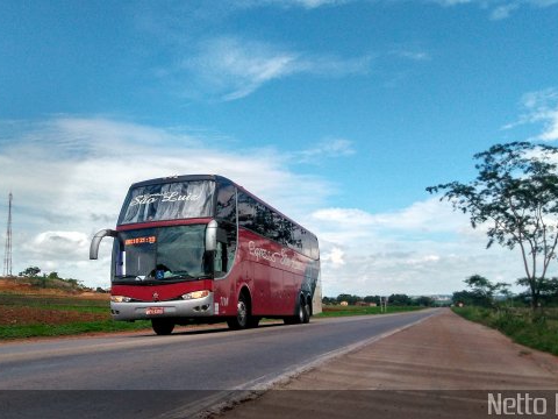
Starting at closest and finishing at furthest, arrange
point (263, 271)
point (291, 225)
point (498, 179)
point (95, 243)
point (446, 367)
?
point (446, 367) → point (95, 243) → point (263, 271) → point (291, 225) → point (498, 179)

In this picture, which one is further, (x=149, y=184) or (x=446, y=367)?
(x=149, y=184)

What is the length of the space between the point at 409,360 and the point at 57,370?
577 cm

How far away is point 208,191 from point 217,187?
34 cm

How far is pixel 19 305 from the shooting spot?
4300 centimetres

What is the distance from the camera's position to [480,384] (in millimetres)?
7979

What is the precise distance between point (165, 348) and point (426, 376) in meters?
5.32

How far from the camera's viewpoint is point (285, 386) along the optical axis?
689 cm

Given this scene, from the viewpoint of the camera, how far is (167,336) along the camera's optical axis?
17.1m

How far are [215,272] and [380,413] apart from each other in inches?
472

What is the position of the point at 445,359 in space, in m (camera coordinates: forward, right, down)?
(11.21, 3.00, 2.69)

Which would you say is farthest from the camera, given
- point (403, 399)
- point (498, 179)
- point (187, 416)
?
point (498, 179)

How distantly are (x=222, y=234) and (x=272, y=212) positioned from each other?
6.56 meters

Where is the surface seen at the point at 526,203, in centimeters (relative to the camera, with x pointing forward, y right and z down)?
(3222, 1267, -33)

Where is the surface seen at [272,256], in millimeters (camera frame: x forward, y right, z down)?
(23084, -250, 1776)

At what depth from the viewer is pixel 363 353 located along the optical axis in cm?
1138

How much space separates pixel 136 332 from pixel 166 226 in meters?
8.28

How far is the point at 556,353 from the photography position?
47.9 ft

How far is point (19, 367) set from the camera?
8496mm

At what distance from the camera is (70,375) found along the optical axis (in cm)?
756

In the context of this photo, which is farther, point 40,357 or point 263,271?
point 263,271

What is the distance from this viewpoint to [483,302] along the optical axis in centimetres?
7344

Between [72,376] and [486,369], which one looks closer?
[72,376]
